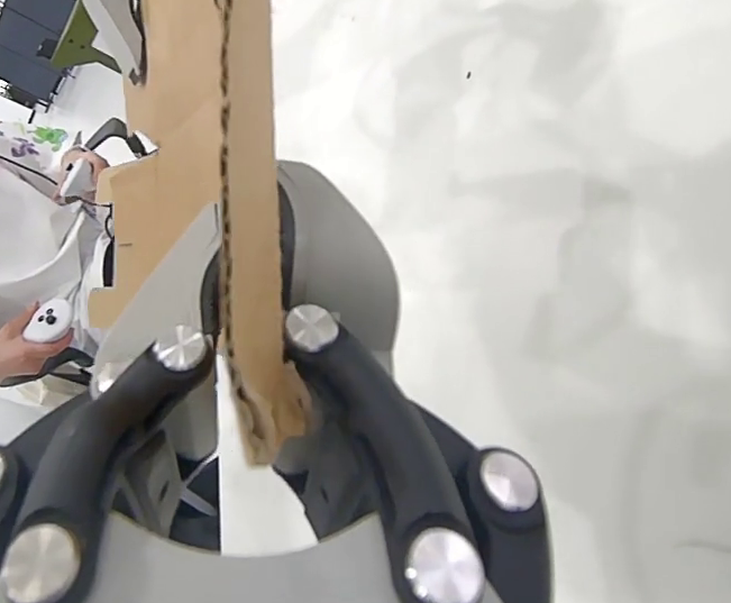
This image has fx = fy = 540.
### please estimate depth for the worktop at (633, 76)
243 mm

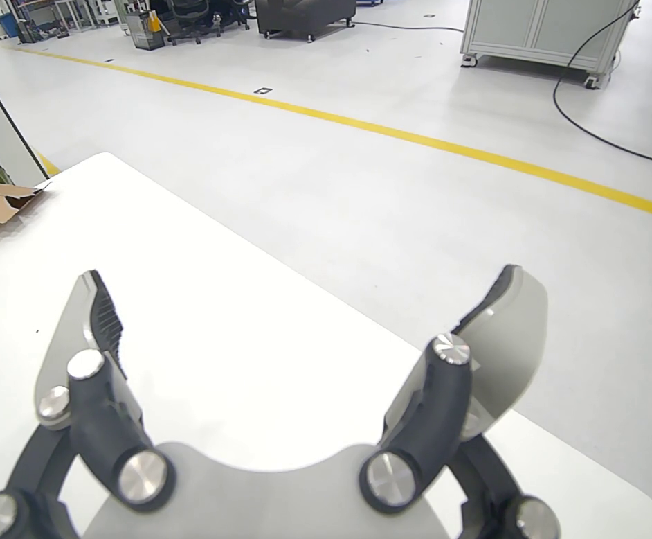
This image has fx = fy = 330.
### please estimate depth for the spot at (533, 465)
291 mm

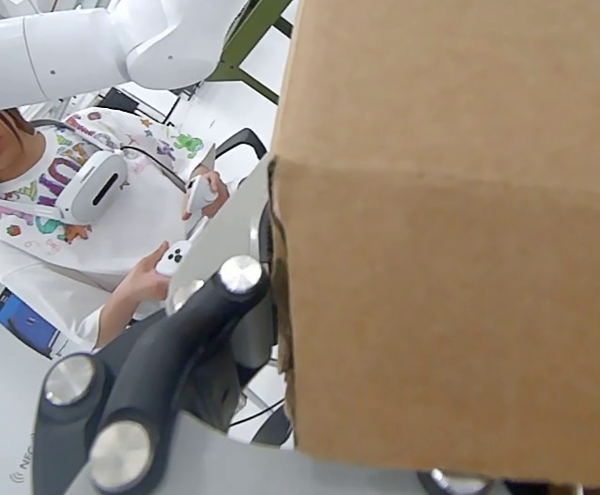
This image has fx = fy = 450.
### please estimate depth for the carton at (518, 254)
63 mm

